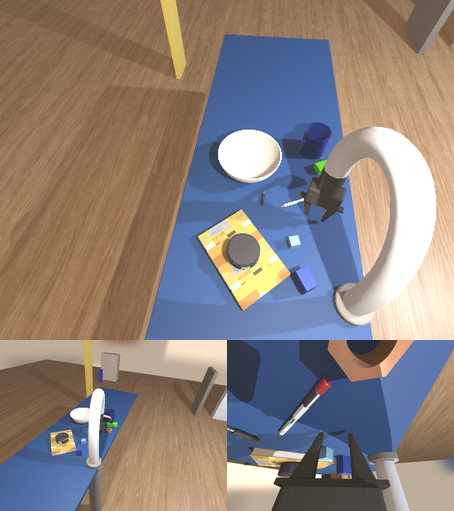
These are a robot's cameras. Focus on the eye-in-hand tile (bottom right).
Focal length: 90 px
(1) Work out how far the pencil at (x=307, y=404) is from the camera's viewpoint.
1. 0.092 metres 2. 0.183 metres 3. 0.130 metres
Solution: 1. 0.092 metres
(2) Work out how far the point at (x=432, y=423) is from the camera's viewpoint.
1. 1.297 metres 2. 3.964 metres 3. 2.267 metres
Solution: 1. 1.297 metres
(3) Work out how far the cube at (x=326, y=454) is from the camera's viewpoint.
1. 0.206 metres 2. 0.094 metres
Solution: 1. 0.206 metres
(4) Work out how far the book at (x=281, y=457) is from the camera's viewpoint.
1. 0.451 metres 2. 1.811 metres 3. 0.225 metres 4. 0.903 metres
Solution: 3. 0.225 metres
(5) Work out how far the can at (x=287, y=469) is from the camera's viewpoint.
1. 0.082 metres 2. 0.246 metres 3. 0.142 metres
Solution: 2. 0.246 metres
(6) Work out how far the block at (x=343, y=465) is from the camera's viewpoint.
1. 0.460 metres 2. 0.263 metres 3. 0.150 metres
Solution: 2. 0.263 metres
(7) Estimate the distance from the camera to the point at (x=453, y=409).
1. 0.597 metres 2. 1.048 metres 3. 0.341 metres
Solution: 2. 1.048 metres
(8) Depth ordering question: the plug at (x=243, y=434) in front of the point at (x=422, y=431) relative to the camera?
1. No 2. Yes
Solution: 2. Yes
